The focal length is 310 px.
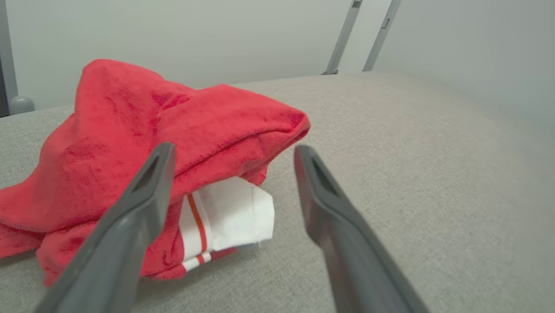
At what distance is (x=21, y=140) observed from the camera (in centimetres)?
23.8

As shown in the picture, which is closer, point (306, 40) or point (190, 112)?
point (190, 112)

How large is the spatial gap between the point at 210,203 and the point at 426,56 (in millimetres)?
968

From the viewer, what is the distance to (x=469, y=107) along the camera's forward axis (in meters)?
0.604

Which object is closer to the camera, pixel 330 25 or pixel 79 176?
pixel 79 176

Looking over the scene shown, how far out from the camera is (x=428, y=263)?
24.1cm

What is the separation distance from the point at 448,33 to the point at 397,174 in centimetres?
75.4

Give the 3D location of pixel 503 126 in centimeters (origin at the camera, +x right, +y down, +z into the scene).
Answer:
(38.5, -5.2, 55.8)

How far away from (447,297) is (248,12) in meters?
0.767

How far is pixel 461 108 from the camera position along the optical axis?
583 millimetres

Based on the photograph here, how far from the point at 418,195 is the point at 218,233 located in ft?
0.704

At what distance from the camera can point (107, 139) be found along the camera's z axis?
0.478 feet

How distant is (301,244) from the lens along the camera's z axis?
220 millimetres

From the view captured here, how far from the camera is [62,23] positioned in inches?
19.18

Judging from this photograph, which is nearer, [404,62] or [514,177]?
[514,177]

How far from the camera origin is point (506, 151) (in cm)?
46.4

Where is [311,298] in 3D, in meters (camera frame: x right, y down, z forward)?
(0.020, 0.085, 0.191)

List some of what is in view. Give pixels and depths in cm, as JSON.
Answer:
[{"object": "folded white panel", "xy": [235, 214], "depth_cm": 18.2}]
